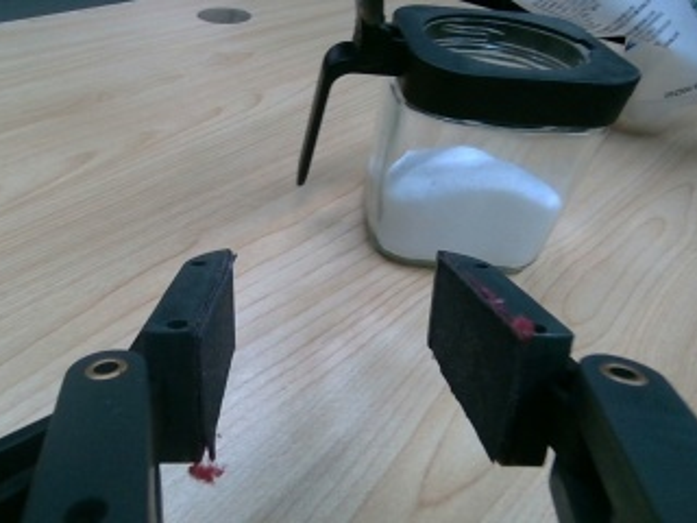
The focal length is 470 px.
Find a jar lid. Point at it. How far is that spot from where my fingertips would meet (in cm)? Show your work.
Where the fingertips would meet: pixel (328, 293), depth ≈ 11.4 cm
Jar lid: pixel (510, 70), depth ≈ 14.2 cm
Forward = object depth - fingertip depth = 14.2 - 11.4 = 2.8 cm
Right of the fingertips ≈ 5.8 cm
Down from the fingertips ≈ -6.5 cm
Distance = √(forward² + right² + down²) = √(2.8² + 5.8² + (-6.5)²) = 9.2 cm
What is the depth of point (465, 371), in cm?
8.8
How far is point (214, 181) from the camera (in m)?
0.235
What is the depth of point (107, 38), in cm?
37.6
